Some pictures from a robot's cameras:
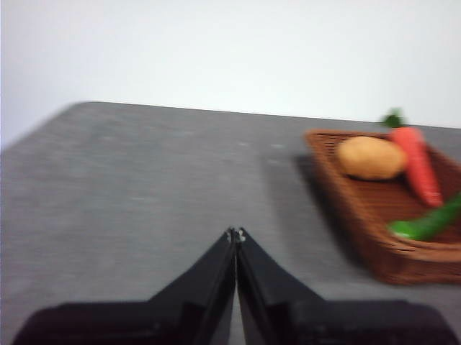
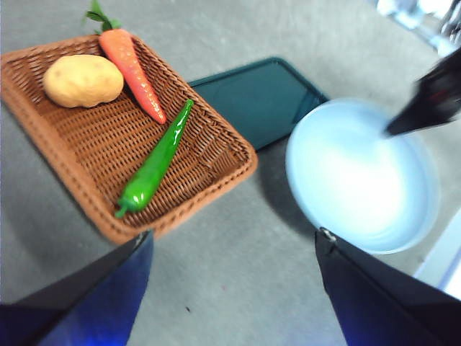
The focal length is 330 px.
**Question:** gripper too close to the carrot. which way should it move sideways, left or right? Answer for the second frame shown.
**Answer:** right

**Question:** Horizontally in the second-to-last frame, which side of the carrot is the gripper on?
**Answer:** left

